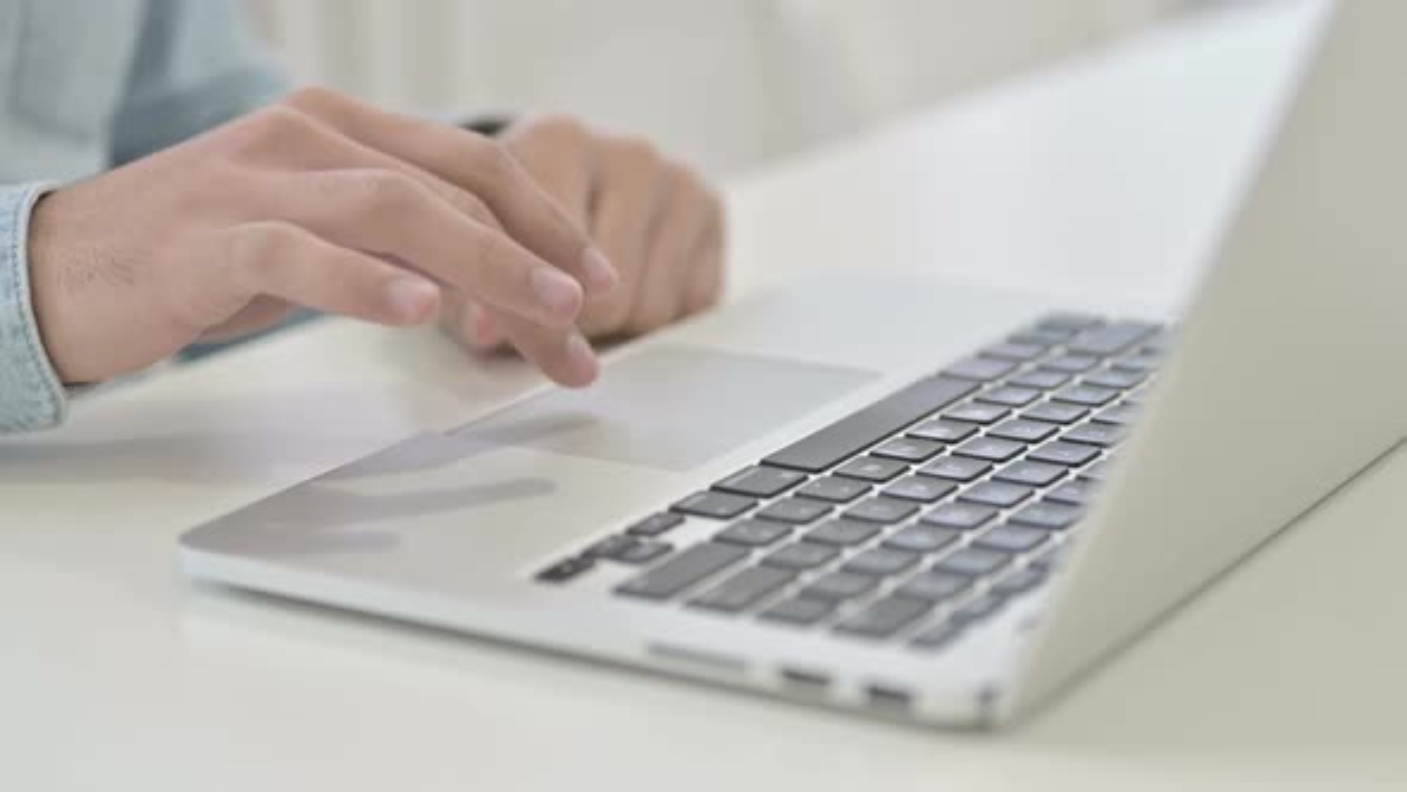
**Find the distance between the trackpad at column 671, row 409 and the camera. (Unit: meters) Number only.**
0.957

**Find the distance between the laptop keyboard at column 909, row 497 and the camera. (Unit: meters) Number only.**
0.828

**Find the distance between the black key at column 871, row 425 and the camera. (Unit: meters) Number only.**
0.912

